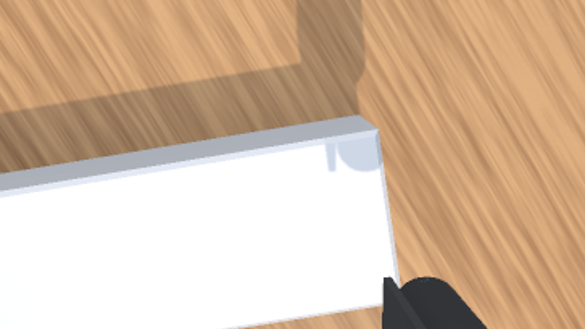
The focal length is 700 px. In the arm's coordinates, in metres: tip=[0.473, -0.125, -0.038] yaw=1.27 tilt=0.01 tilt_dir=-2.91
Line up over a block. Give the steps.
Block: at (149, 245)
Where the gripper would land: (166, 245)
Offset right in the image ≈ -0.004 m
Offset up in the image ≈ 0.000 m
Image right, in the arm's axes = (cos(yaw), sin(yaw)) = (cos(1.27), sin(1.27)) = (0.296, 0.955)
Image up, in the arm's axes = (-sin(yaw), cos(yaw)) = (-0.955, 0.296)
Move = offset right × image right + offset up × image up = -0.004 × (0.296, 0.955) + 0.000 × (-0.955, 0.296) = (-0.001, -0.004) m
Target = tip + move = (0.473, -0.125) + (-0.001, -0.004) = (0.472, -0.129) m
Distance to move = √((-0.001)² + (-0.004)²) = 0.004 m
Lined up before moving (within 0.02 m)? 0.004 < 0.02, so yes
